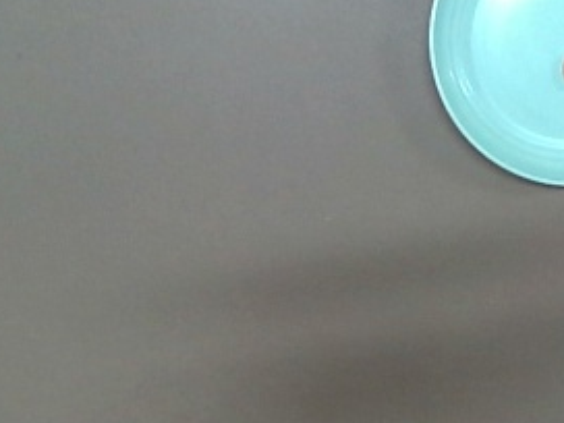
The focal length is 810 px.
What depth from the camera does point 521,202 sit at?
0.556 meters

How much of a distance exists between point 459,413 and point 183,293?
0.223 m

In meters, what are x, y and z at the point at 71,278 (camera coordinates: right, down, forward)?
(-0.151, 0.049, 0.618)

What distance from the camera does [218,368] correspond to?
0.614 meters

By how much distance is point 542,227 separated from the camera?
55.7cm

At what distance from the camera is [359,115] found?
1.846 feet

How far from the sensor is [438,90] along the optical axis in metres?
0.524

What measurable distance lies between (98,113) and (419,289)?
0.260 meters

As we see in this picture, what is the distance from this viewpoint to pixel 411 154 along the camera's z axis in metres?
0.562

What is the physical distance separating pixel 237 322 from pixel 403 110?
0.197 metres

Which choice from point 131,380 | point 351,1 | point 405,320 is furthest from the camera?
point 131,380

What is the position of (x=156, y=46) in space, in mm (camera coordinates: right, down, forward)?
(-85, -114, 575)

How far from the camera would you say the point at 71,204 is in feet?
1.990

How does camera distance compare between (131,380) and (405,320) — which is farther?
(131,380)

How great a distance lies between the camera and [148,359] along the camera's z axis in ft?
2.037

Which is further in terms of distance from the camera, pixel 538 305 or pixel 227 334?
pixel 227 334

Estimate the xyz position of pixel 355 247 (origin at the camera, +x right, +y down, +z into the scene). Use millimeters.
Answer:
(54, 26, 581)

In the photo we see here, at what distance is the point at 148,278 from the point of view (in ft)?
1.996

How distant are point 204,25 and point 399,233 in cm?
19.9

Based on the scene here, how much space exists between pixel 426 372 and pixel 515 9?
0.269m

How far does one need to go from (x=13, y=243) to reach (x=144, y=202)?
10.2cm

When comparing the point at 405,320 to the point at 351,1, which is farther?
the point at 405,320

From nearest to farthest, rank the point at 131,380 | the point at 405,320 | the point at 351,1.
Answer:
1. the point at 351,1
2. the point at 405,320
3. the point at 131,380
